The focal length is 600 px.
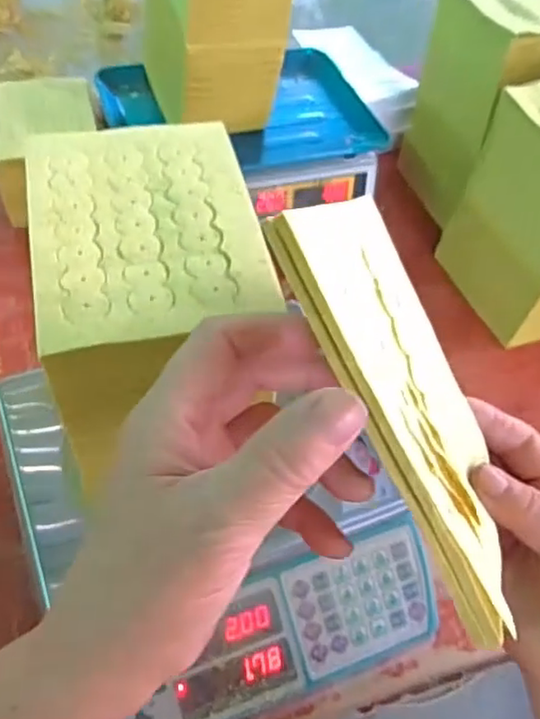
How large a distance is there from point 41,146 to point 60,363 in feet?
0.489

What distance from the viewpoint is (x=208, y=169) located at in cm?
34.8

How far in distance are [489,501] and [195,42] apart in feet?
1.880

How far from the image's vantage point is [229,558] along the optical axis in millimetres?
178

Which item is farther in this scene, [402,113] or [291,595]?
[402,113]

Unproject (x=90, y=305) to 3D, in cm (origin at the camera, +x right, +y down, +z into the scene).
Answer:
(-8.7, -2.5, 28.2)

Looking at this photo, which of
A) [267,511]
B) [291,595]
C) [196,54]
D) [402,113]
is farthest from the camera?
[402,113]

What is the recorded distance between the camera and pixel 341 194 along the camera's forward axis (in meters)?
0.800

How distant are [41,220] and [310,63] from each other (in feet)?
2.227

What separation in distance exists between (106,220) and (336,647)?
1.201 ft

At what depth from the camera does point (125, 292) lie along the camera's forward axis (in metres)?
0.290

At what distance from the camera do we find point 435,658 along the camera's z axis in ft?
1.698

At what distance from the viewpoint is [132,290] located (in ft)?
0.955

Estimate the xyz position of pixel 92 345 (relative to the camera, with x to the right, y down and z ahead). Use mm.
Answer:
(-82, -6, 268)

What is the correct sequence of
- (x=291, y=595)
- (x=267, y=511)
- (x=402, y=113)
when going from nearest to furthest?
(x=267, y=511)
(x=291, y=595)
(x=402, y=113)

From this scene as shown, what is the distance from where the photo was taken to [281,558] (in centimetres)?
46.9

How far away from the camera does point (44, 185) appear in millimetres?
326

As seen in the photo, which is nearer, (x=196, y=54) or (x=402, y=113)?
(x=196, y=54)

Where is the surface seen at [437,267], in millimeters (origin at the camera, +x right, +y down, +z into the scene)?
(207, -114, 805)

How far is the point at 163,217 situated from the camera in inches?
12.80

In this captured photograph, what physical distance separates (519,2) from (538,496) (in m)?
0.678

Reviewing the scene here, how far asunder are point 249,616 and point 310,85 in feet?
2.285
